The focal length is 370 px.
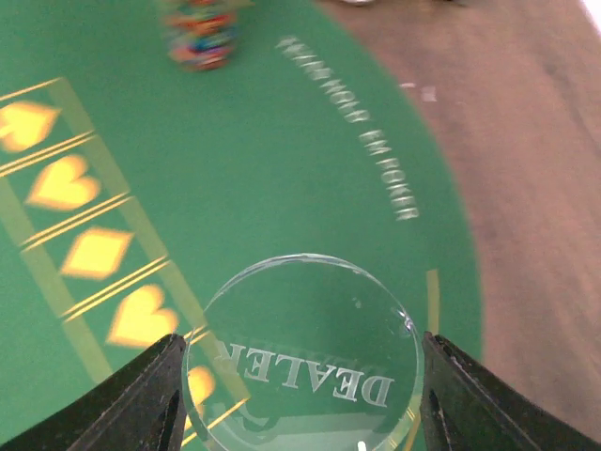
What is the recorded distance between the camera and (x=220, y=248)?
0.221 metres

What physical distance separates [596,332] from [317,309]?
28.3 cm

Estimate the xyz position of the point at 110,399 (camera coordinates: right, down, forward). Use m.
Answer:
(-0.032, 0.030, 0.062)

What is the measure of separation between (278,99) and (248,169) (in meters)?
0.060

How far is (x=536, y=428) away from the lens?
53 millimetres

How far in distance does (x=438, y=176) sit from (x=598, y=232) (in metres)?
0.151

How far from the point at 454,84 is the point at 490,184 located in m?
0.093

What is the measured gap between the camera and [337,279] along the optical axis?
0.098 metres

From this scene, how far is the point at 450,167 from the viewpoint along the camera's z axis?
28.2 cm

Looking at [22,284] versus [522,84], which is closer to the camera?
[22,284]

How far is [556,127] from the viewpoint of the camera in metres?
0.323

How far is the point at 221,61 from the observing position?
0.828 feet

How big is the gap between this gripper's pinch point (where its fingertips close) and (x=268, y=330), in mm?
12

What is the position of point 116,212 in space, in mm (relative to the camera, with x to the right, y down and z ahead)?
(-106, -7, 213)

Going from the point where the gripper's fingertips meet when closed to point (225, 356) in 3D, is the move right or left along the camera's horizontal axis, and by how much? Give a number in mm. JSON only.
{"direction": "left", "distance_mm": 21}

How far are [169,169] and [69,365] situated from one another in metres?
0.120

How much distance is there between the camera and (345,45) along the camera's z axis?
0.947 ft

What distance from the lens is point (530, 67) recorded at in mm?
338

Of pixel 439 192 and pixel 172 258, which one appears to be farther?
pixel 439 192

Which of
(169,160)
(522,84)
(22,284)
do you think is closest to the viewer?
(22,284)

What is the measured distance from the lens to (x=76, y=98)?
22.7cm

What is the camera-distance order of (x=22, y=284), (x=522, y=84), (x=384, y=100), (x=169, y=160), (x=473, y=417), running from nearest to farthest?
(x=473, y=417) → (x=22, y=284) → (x=169, y=160) → (x=384, y=100) → (x=522, y=84)

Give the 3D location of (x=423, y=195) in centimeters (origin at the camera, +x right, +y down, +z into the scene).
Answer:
(9.0, -2.1, 26.6)

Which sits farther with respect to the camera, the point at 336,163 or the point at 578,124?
the point at 578,124

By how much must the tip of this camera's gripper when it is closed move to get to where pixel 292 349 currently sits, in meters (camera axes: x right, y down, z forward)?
(-0.003, -0.001, 0.003)

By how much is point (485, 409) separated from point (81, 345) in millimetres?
196

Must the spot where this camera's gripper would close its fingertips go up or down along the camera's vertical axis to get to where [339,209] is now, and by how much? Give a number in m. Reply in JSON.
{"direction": "up", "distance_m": 0.045}
